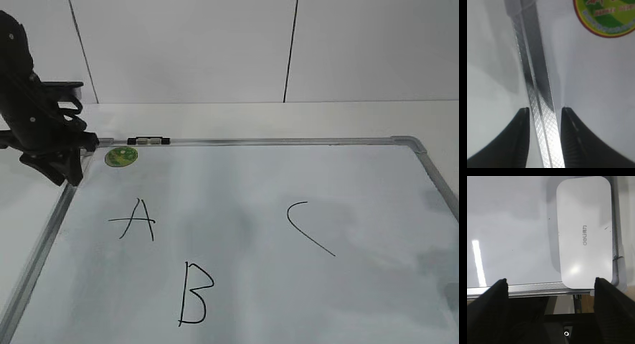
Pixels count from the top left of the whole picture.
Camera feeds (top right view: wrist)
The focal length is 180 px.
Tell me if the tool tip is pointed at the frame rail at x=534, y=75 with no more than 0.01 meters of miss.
nope
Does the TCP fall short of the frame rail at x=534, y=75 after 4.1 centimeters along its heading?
nope
